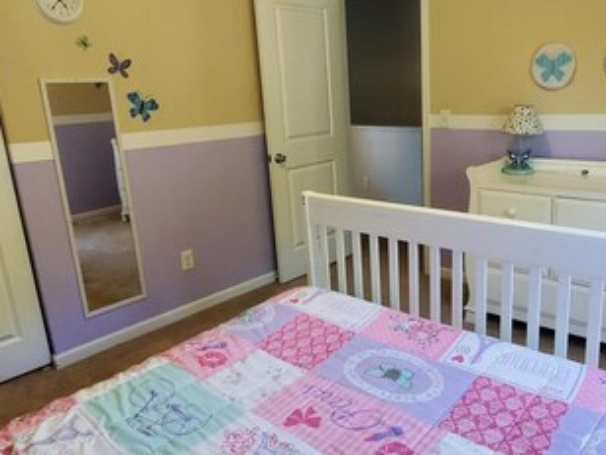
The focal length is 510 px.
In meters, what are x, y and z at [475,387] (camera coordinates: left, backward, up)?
(-0.40, -1.15, -0.37)

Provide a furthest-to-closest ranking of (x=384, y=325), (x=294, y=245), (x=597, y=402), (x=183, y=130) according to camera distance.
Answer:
(x=294, y=245) > (x=183, y=130) > (x=384, y=325) > (x=597, y=402)

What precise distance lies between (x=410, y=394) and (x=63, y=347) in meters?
2.03

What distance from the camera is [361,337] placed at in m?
1.42

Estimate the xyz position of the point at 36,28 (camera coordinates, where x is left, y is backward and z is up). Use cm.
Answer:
(112, -229, 85)

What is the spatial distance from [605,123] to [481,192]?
71 cm

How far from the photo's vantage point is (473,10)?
2.69m

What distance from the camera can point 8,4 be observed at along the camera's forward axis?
2.22m

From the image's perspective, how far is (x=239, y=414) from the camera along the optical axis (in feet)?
3.80

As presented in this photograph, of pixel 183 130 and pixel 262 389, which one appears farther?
pixel 183 130

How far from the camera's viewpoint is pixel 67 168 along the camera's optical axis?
8.17 ft

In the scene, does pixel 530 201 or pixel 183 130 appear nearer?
pixel 530 201

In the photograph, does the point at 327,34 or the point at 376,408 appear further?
the point at 327,34

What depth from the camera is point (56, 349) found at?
2608 millimetres

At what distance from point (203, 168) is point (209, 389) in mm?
1882

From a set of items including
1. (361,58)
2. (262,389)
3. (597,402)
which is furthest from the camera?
(361,58)

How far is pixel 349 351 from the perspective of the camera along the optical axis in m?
1.36

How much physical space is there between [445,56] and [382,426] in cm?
240

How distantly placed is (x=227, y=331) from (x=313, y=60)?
222 cm

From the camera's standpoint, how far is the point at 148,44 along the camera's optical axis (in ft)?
8.63

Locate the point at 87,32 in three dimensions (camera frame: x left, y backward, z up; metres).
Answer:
(0.97, -2.43, 0.89)

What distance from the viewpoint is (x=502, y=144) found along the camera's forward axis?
9.07 ft

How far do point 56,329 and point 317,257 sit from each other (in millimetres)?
1442
